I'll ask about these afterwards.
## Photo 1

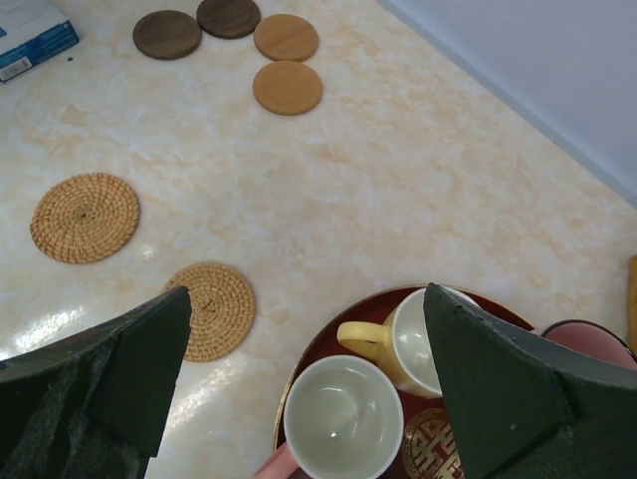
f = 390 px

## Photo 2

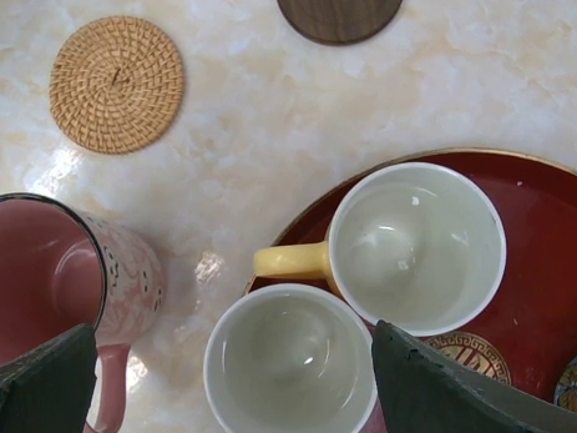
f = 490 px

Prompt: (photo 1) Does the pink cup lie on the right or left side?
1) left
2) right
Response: 2

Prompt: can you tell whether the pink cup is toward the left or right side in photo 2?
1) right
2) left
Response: 2

